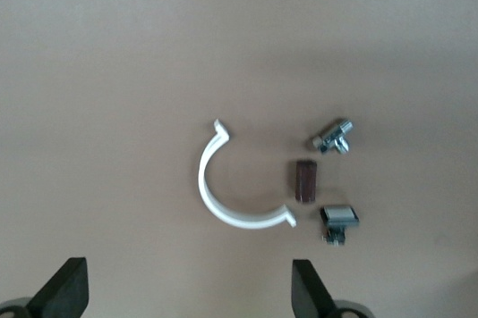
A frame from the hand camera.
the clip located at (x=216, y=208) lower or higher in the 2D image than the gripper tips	higher
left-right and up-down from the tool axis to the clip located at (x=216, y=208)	0.02 meters right, 0.06 meters down
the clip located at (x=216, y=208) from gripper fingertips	0.37 meters
